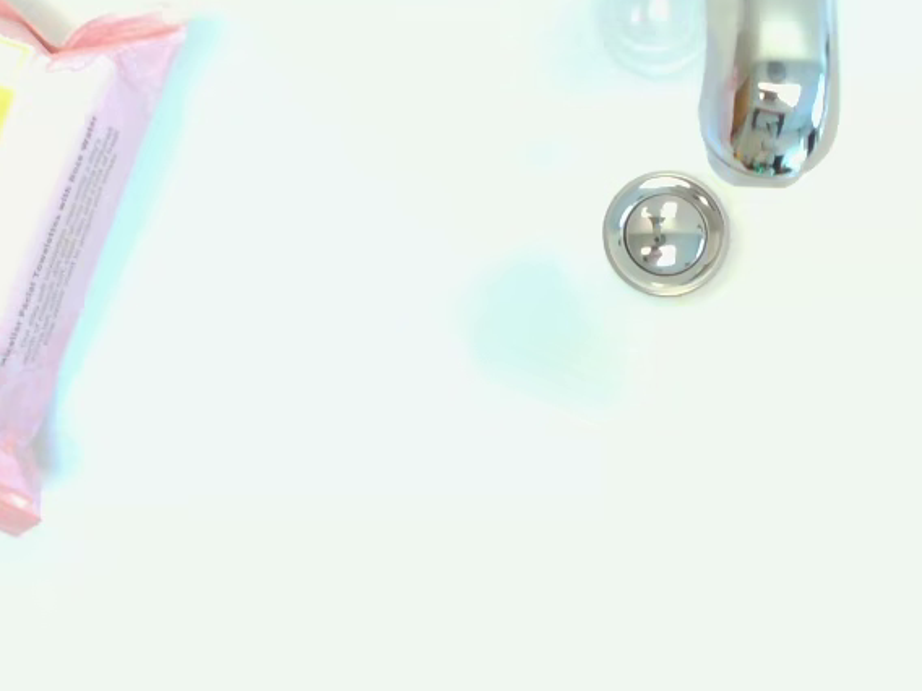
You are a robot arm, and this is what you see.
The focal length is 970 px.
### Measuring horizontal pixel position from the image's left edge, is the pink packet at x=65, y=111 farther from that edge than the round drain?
no

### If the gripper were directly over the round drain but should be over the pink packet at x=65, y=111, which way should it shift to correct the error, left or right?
left

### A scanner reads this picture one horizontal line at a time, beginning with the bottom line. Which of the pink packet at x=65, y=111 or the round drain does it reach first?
the round drain

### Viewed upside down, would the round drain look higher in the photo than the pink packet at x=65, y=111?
yes

